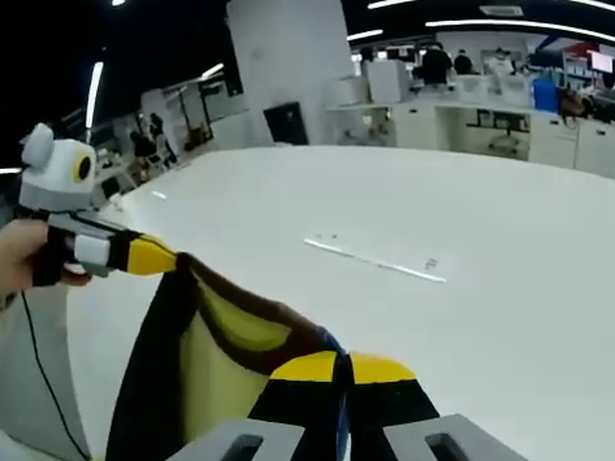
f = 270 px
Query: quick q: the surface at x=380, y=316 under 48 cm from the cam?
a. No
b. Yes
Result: b. Yes
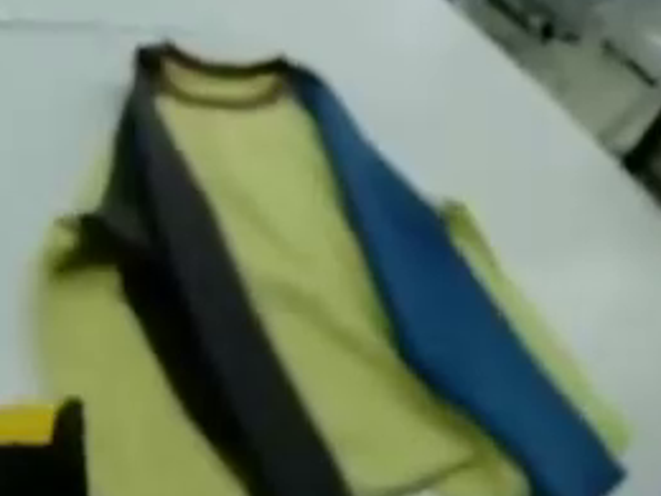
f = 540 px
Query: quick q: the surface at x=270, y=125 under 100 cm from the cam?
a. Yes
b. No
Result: a. Yes
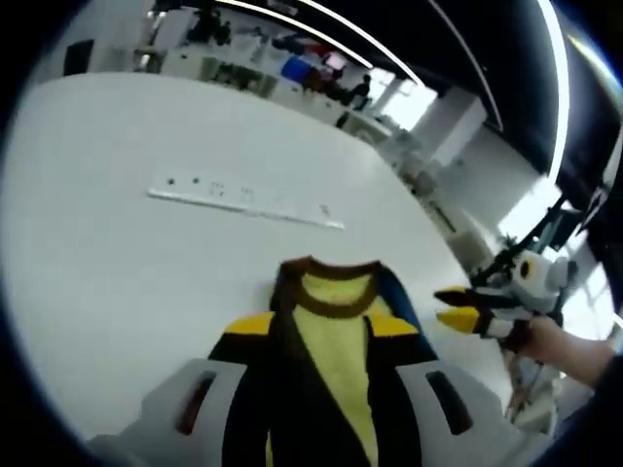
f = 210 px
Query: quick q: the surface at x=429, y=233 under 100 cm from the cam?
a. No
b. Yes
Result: b. Yes
